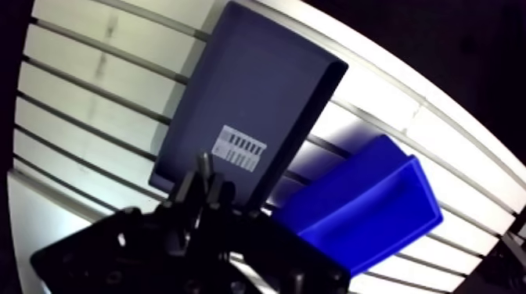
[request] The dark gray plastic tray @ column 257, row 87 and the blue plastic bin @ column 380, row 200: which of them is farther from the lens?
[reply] The blue plastic bin
